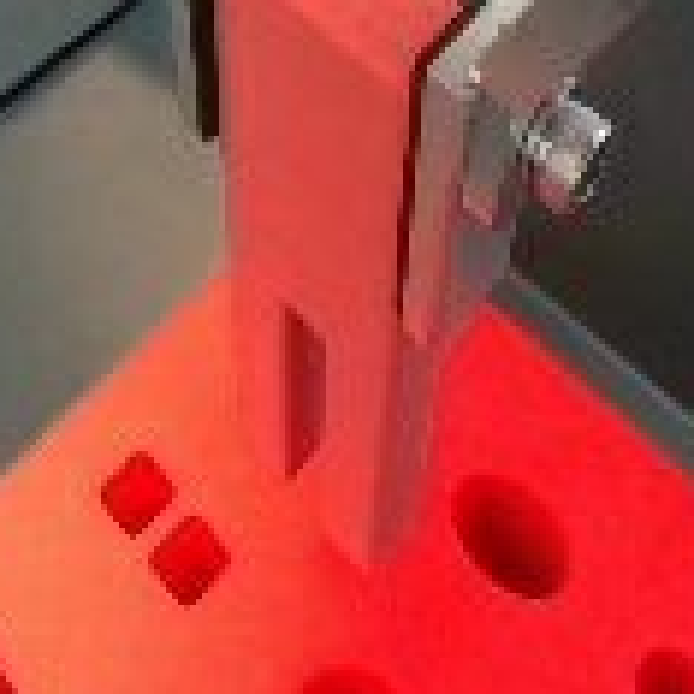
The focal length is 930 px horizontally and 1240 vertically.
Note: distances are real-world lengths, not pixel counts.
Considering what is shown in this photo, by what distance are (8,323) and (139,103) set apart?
107mm

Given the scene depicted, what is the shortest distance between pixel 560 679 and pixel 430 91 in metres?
0.172

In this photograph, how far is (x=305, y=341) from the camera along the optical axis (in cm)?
17.6

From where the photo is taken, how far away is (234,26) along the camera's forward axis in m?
0.133

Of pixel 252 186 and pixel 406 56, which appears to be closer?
pixel 406 56

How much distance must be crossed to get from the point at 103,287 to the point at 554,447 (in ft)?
0.628

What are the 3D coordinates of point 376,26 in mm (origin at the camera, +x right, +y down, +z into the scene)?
(4, -31, 119)

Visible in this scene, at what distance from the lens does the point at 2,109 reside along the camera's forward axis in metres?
0.427

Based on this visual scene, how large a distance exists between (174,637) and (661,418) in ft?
0.637

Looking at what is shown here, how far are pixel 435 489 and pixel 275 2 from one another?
169mm

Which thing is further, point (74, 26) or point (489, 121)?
point (74, 26)

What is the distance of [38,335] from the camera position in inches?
14.34

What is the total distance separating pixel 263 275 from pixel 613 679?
0.144 metres

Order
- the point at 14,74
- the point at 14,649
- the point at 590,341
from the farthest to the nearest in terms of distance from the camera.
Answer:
the point at 14,74 > the point at 590,341 > the point at 14,649

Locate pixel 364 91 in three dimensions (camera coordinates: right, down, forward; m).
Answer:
(0.002, -0.025, 0.120)

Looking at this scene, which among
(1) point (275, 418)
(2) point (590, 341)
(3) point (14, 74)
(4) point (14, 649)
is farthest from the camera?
(3) point (14, 74)

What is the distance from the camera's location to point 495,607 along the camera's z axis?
0.258m

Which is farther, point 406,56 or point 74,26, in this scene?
point 74,26

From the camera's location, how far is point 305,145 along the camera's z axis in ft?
0.439

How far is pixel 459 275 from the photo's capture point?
0.128 meters

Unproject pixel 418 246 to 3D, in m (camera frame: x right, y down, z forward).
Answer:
(0.009, -0.010, 0.125)

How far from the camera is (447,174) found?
4.47 inches

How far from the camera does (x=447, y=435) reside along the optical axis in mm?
285
